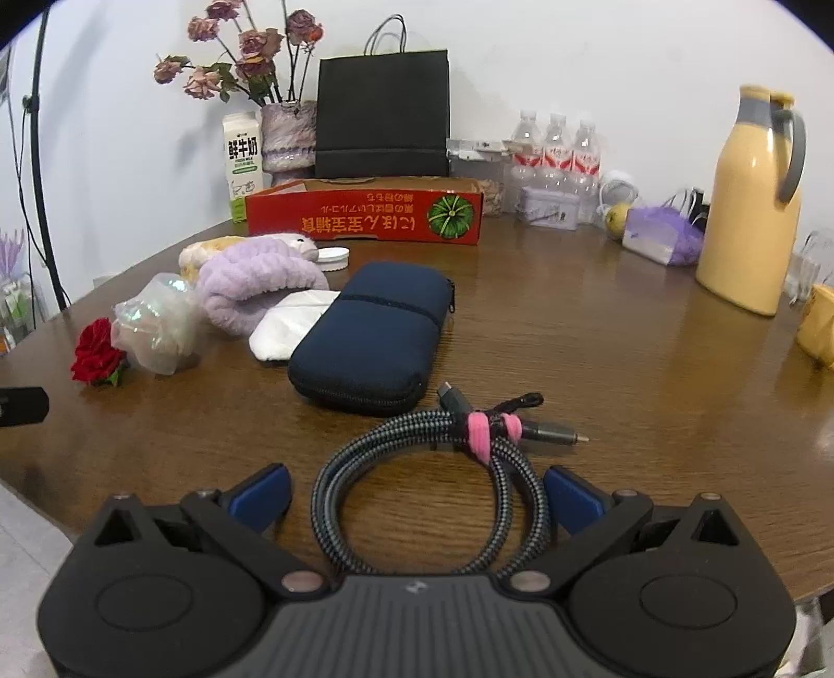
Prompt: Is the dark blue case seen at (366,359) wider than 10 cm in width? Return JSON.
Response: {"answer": false}

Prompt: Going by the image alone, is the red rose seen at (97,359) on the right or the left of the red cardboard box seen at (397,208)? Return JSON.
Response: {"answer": "left"}

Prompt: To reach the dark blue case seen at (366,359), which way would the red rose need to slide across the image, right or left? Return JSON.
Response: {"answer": "right"}

